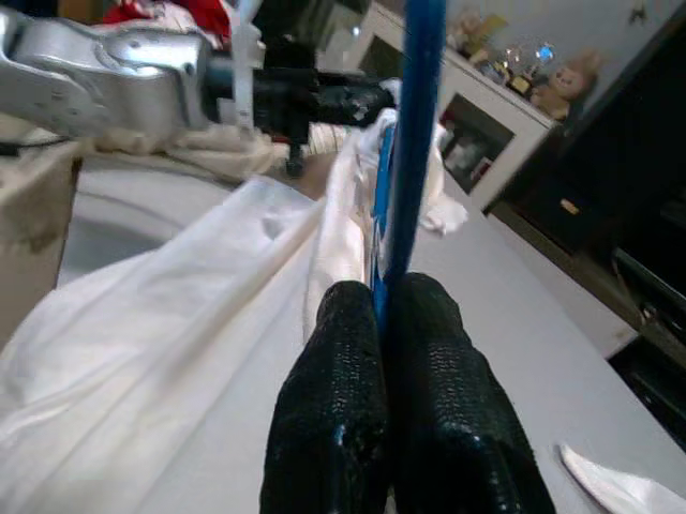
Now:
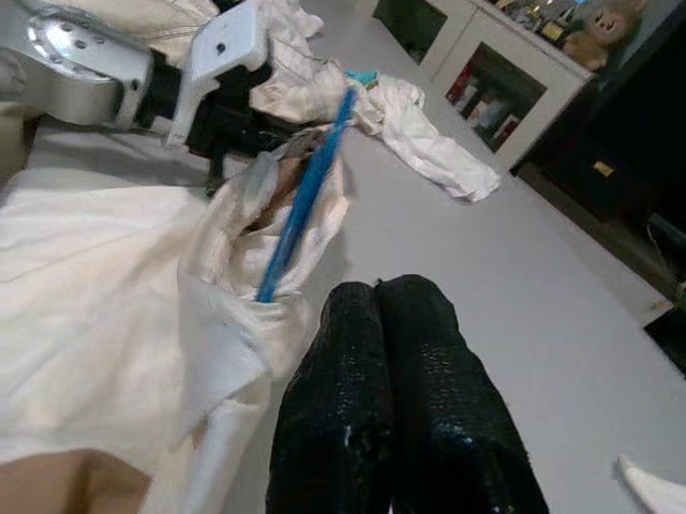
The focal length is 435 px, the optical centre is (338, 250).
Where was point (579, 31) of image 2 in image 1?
[543, 85]
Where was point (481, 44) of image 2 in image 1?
[456, 94]
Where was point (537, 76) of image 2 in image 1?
[506, 123]
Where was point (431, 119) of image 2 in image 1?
hidden
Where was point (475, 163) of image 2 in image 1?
[446, 198]
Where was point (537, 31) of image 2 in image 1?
[507, 84]
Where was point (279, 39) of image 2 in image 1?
hidden
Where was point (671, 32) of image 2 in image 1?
[619, 89]
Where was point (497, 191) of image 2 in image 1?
[467, 224]
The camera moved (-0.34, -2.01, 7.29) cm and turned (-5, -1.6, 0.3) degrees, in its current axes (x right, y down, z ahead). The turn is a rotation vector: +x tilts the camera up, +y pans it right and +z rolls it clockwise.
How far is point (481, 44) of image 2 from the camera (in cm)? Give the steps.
Match in image 1: (456, 94)
Lens distortion: small
Without the rotation = (456, 94) rotated by (5, 1.6, -0.3) degrees = (473, 47)
Disparity in x = 473 - 481 = -8 px, too small to triangulate
Depth: about 129.3 cm
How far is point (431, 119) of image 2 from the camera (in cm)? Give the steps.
Match in image 1: hidden, so can't triangulate
Depth: about 82.0 cm
